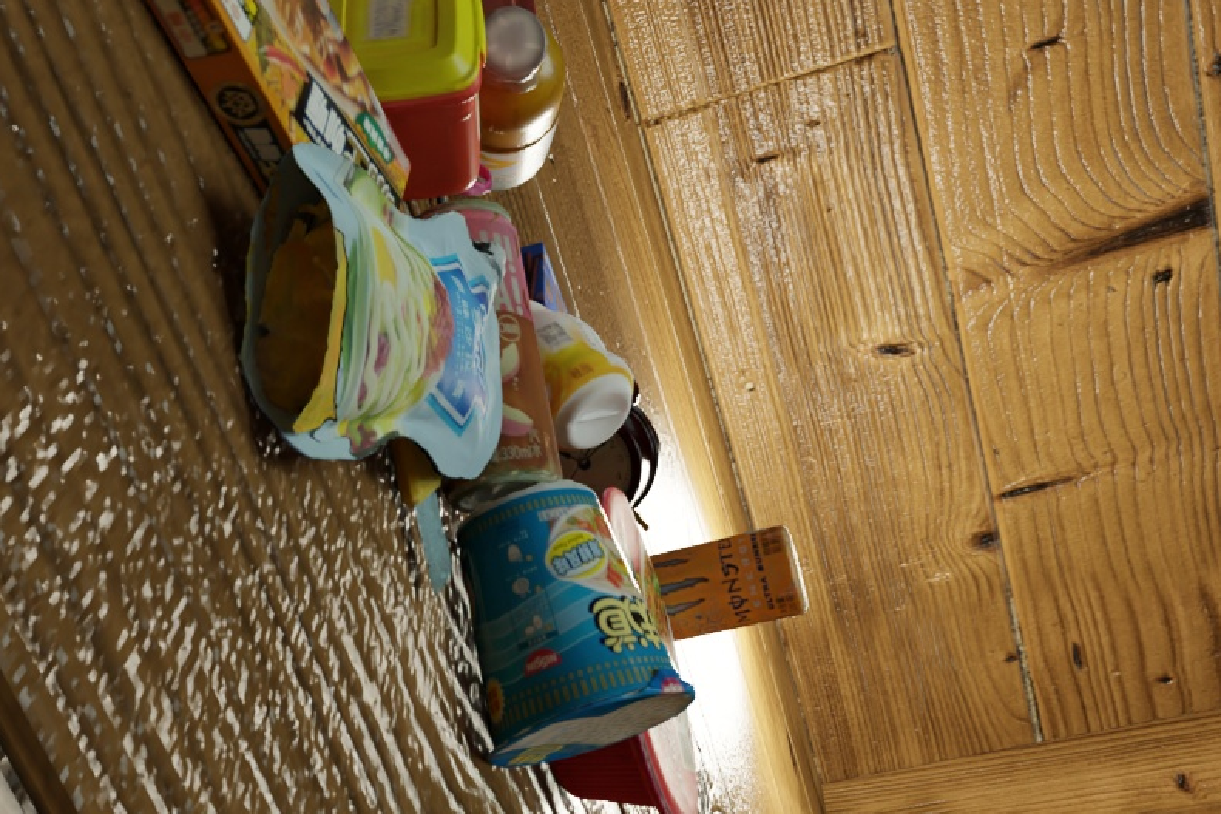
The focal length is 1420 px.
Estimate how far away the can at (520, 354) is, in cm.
69.2
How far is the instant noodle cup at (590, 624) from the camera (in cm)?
65.5
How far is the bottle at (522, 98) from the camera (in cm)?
79.5
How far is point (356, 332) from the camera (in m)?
0.530
